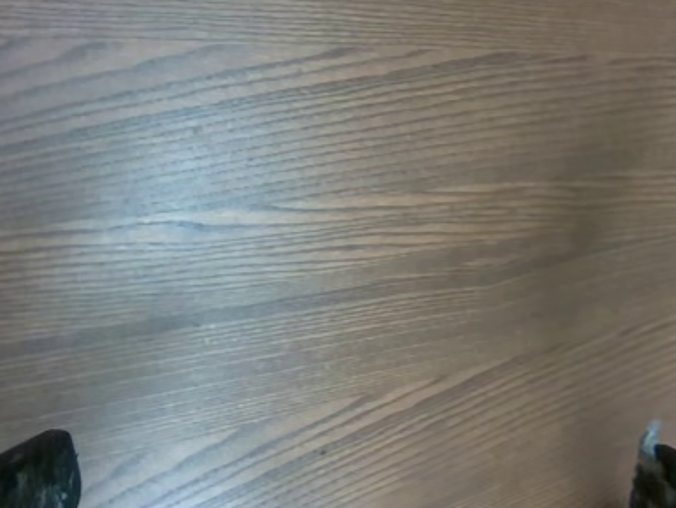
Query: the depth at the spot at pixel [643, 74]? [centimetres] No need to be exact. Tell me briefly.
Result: Along the camera's viewing axis, the spot at pixel [643, 74] is 60 centimetres out.
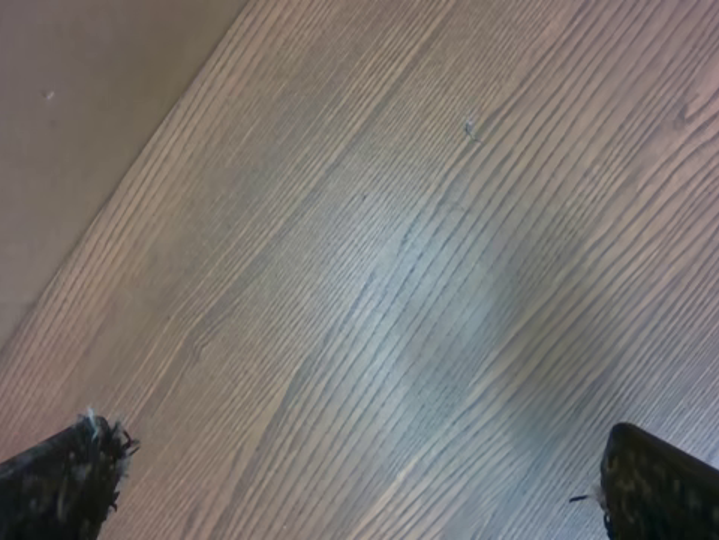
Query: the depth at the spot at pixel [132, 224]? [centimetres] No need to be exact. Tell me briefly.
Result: Along the camera's viewing axis, the spot at pixel [132, 224] is 47 centimetres out.
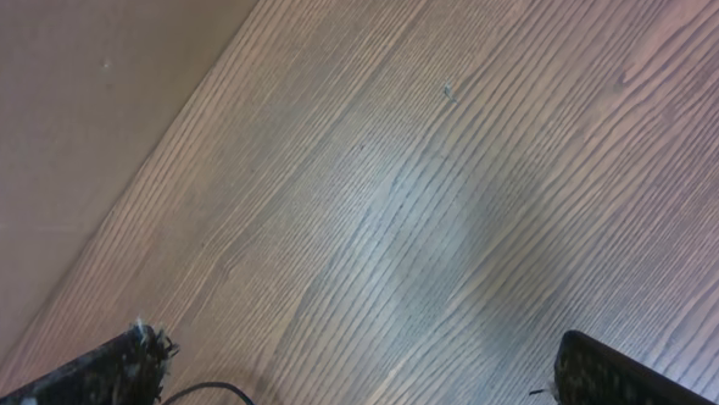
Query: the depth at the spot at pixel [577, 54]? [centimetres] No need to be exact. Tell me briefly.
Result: Along the camera's viewing axis, the spot at pixel [577, 54] is 38 centimetres out.
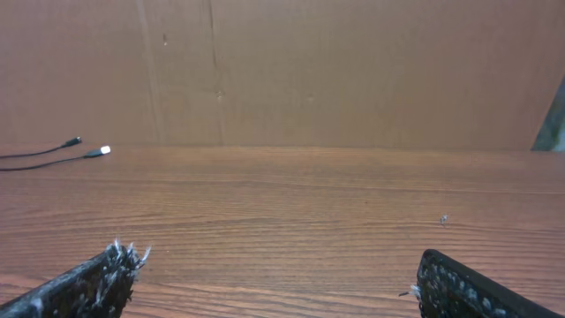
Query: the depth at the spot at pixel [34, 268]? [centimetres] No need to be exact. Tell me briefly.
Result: Along the camera's viewing axis, the spot at pixel [34, 268] is 33 centimetres out.
